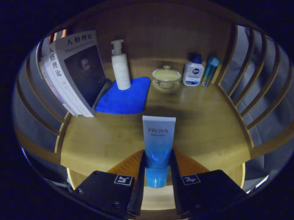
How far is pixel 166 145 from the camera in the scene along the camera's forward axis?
11.4cm

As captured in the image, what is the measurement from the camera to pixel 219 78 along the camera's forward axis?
26.9 centimetres

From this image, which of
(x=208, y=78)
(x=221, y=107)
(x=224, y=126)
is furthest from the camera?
(x=208, y=78)

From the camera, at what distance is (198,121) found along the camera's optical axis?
0.21 m

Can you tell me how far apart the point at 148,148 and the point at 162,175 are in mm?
54

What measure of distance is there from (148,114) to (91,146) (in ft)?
0.54

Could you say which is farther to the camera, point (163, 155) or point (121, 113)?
point (121, 113)

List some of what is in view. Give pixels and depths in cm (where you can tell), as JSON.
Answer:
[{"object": "dark blue cap", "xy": [195, 58], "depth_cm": 20.9}, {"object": "slim teal bottle", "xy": [210, 71], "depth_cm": 25.0}, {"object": "slatted side rail", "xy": [43, 101]}, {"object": "wooden worktop", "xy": [205, 128], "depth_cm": 19.6}, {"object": "saucer", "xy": [166, 90], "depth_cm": 26.8}, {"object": "white pump bottle", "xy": [121, 65], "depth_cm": 23.7}]

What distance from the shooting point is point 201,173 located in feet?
0.19

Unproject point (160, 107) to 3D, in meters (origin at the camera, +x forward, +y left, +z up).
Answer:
(0.250, -0.034, 0.009)

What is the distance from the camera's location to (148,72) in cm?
29.6

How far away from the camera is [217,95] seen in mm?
268

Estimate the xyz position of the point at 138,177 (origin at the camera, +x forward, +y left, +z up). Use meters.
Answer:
(0.072, 0.011, -0.073)

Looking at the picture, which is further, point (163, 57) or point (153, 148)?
point (163, 57)

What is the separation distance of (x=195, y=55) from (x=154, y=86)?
0.526 ft

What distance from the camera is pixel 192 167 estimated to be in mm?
78

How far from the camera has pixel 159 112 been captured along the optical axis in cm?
23.9

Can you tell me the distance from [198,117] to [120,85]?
240 mm
